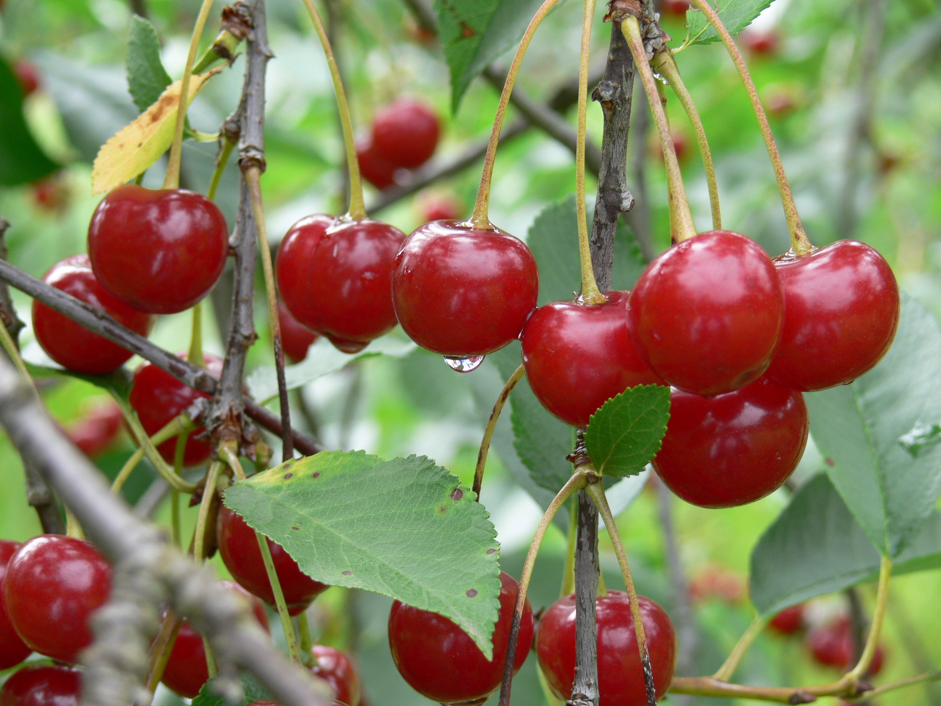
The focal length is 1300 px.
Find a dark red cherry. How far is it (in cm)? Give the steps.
Position in the image: (707, 313)
Endpoints: (677, 385), (741, 236)
Size in pixels = √((741 − 677)² + (385 − 236)²) = 162 px
Actual size ≈ 1.8 cm
Depth = focal length × actual size / size in pixels = 1300 × 1.8 / 162 = 14.4 cm
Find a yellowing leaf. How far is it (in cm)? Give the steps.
Position in the image: (142, 138)
Endpoints: (91, 192), (214, 69)
Size in pixels = √((214 − 91)² + (192 − 69)²) = 174 px
Actual size ≈ 2.5 cm
Depth = focal length × actual size / size in pixels = 1300 × 2.5 / 174 = 18.7 cm
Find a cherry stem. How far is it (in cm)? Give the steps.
Position in the image: (273, 313)
Endpoints: (253, 166), (290, 456)
Size in pixels = √((290 − 253)² + (456 − 166)²) = 292 px
Actual size ≈ 4.0 cm
Depth = focal length × actual size / size in pixels = 1300 × 4.0 / 292 = 17.8 cm
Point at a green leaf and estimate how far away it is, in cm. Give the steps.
Position in the image: (382, 532)
Endpoints: (241, 481), (499, 579)
Size in pixels = √((499 − 241)² + (579 − 481)²) = 276 px
Actual size ≈ 3.4 cm
Depth = focal length × actual size / size in pixels = 1300 × 3.4 / 276 = 16.0 cm
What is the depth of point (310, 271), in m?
0.19
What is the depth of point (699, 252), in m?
0.14
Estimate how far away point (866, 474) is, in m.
0.22
